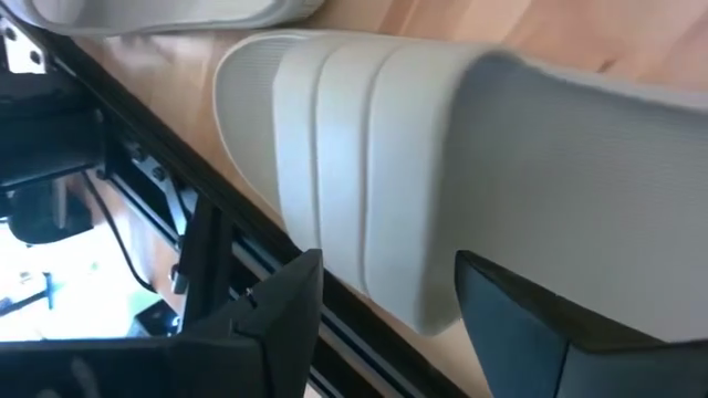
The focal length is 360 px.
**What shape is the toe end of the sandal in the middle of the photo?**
Rounded

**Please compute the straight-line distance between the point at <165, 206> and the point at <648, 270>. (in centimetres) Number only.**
28.2

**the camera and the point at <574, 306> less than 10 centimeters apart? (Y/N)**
Y

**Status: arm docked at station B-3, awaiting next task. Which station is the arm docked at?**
The arm is docked at station B-3.

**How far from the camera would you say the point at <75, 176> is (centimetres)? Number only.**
34.7

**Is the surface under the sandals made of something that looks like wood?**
Yes, it looks like wood.

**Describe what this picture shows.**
A robot's dark gripper is over a pale slide sandal on a wooden surface, with part of another pale sandal at the top and black metal framework on the left.

